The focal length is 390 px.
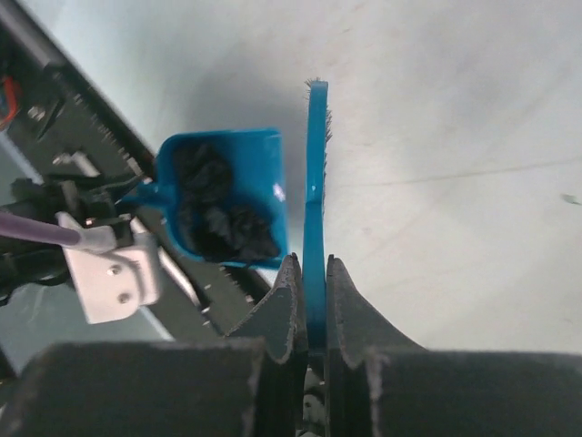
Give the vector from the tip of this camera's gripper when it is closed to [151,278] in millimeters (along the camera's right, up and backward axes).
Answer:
(-94, -19, -95)

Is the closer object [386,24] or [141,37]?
[386,24]

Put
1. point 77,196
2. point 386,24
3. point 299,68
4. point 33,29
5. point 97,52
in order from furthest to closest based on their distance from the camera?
point 33,29 → point 97,52 → point 299,68 → point 386,24 → point 77,196

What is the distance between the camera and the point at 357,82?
0.32 m

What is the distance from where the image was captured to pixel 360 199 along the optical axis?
1.131ft

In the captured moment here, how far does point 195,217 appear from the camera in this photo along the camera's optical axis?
1.184 ft

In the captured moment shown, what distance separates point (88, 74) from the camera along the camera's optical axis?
0.43 metres

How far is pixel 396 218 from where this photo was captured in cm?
33.5

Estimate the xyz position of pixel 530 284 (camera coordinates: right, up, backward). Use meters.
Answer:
(0.195, -0.054, -0.303)

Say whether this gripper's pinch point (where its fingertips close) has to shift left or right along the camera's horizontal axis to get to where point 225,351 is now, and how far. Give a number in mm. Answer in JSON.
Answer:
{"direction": "left", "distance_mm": 16}

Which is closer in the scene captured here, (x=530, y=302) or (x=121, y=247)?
(x=121, y=247)

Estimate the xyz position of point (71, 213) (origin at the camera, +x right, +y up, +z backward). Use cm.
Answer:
(-14.3, 0.3, -26.7)

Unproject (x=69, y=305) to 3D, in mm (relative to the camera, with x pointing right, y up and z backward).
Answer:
(-281, -111, -519)

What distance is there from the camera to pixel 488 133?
29.2cm

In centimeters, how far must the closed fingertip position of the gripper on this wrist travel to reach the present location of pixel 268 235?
20.6

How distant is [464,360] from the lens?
3.2 centimetres

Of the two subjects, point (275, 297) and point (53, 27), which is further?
point (53, 27)

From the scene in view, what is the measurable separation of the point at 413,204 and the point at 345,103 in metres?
0.10

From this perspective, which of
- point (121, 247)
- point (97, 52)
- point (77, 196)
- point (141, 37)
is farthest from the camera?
point (97, 52)

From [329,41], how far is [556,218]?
231mm

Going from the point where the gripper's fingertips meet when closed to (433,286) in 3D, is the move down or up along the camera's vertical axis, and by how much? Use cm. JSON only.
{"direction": "down", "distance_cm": 4.3}

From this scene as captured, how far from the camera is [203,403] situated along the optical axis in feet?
0.10

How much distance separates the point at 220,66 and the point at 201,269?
20.6 cm

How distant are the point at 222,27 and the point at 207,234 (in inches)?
7.42

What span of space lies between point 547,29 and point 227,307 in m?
0.38

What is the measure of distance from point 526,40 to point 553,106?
52mm

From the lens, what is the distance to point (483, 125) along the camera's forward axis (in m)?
0.29
